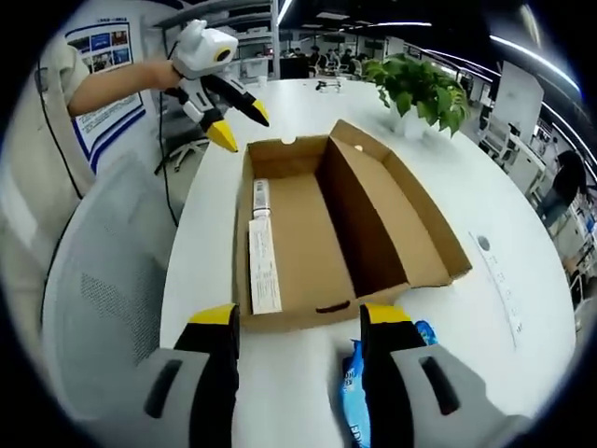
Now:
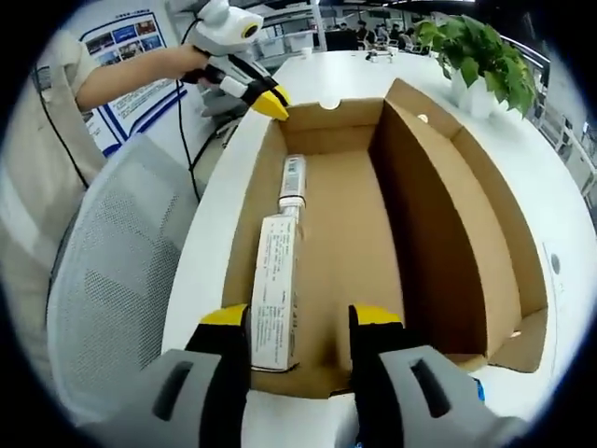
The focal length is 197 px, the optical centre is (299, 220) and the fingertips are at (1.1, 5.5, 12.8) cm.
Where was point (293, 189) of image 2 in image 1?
[262, 203]
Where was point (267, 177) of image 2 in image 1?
[247, 195]
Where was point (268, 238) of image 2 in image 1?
[254, 232]
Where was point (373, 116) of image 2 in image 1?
[320, 148]
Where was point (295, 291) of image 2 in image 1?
[276, 264]
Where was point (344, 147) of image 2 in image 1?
[297, 171]
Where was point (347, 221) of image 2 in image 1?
[302, 225]
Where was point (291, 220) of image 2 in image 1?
[266, 222]
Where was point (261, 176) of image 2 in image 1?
[245, 194]
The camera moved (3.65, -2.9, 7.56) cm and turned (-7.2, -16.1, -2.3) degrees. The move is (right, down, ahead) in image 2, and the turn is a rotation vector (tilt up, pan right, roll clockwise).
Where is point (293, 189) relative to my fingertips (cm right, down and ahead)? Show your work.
Same point in image 1: (262, 203)
Lens distortion: small
Corrected for the turn = (262, 203) rotated by (7.2, 16.1, 2.3) degrees = (319, 177)
Parallax in x = 319 − 293 = 26 px
Pixels from centre = 319 − 299 = 20 px
Depth = (focal length × move right − pixels from centre × move ahead) ÷ parallax = (197 × 3.65 − 20 × 7.56) ÷ 26 = (719.05 − 151.2) ÷ 26 = 567.85 ÷ 26 = 21.8 cm
Right of the camera = (x − centre x) × depth ÷ focal length = (293 − 299) × 21.8 ÷ 197 = -0.7 cm
Down from the camera = (y − centre y) × depth ÷ focal length = (189 − 220) × 21.8 ÷ 197 = -3.4 cm
Offset = (right, down, depth) − fingertips = (-0.7, -3.4, 21.8) − (1.1, 5.5, 12.8) = (-1.8, -8.9, 9.0) cm
Is that point where the fingertips would close? no
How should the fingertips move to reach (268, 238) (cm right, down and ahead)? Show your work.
Same point in image 1: (254, 232)
Lens distortion: small
Corrected for the turn = (254, 232) rotated by (7.2, 16.1, 2.3) degrees = (310, 206)
Parallax in x = 310 − 268 = 42 px
Pixels from centre = 310 − 299 = 11 px
Depth = (focal length × move right − pixels from centre × move ahead) ÷ parallax = (197 × 3.65 − 11 × 7.56) ÷ 42 = (719.05 − 83.16) ÷ 42 = 635.89 ÷ 42 = 15.1 cm
Right of the camera = (x − centre x) × depth ÷ focal length = (268 − 299) × 15.1 ÷ 197 = -2.4 cm
Down from the camera = (y − centre y) × depth ÷ focal length = (238 − 220) × 15.1 ÷ 197 = 1.4 cm
Offset = (right, down, depth) − fingertips = (-2.4, 1.4, 15.1) − (1.1, 5.5, 12.8) = (-3.5, -4.1, 2.3) cm
Is that point where the fingertips would close? no
